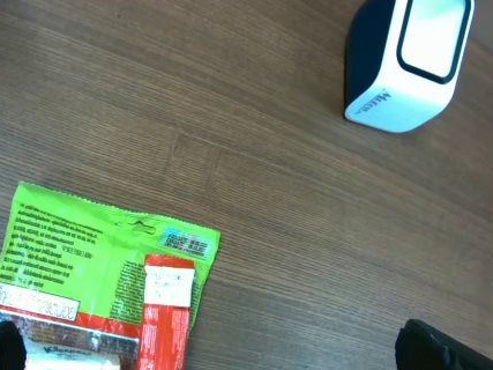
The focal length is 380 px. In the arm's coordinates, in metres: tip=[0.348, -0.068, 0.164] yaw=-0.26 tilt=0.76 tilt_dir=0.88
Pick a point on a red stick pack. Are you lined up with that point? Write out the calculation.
Red stick pack: at (169, 281)
Spot straight below the gripper: (118, 310)
Offset right in the picture ≈ 0.030 m
Offset up in the picture ≈ 0.018 m
Picture right, in the arm's axes = (cos(yaw), sin(yaw)) = (cos(-0.26), sin(-0.26)) = (0.966, -0.257)
Picture up, in the arm's axes = (-sin(yaw), cos(yaw)) = (0.257, 0.966)
Move = offset right · picture right + offset up · picture up = 0.030 · (0.966, -0.257) + 0.018 · (0.257, 0.966) = (0.034, 0.010) m
New position = tip + move = (0.348, -0.068) + (0.034, 0.010) = (0.382, -0.058) m
Distance to move = √(0.034² + 0.010²) = 0.035 m
Lined up (within 0.02 m)? 0.035 ≥ 0.02, so no
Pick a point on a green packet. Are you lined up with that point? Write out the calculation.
Green packet: at (68, 279)
Spot straight below the gripper: (118, 310)
Offset right in the picture ≈ -0.031 m
Offset up in the picture ≈ 0.018 m
Picture right, in the arm's axes = (cos(yaw), sin(yaw)) = (cos(-0.26), sin(-0.26)) = (0.966, -0.257)
Picture up, in the arm's axes = (-sin(yaw), cos(yaw)) = (0.257, 0.966)
Move = offset right · picture right + offset up · picture up = -0.031 · (0.966, -0.257) + 0.018 · (0.257, 0.966) = (-0.025, 0.025) m
New position = tip + move = (0.348, -0.068) + (-0.025, 0.025) = (0.323, -0.043) m
Distance to move = √((-0.025)² + 0.025²) = 0.035 m
Lined up (within 0.02 m)? 0.035 ≥ 0.02, so no
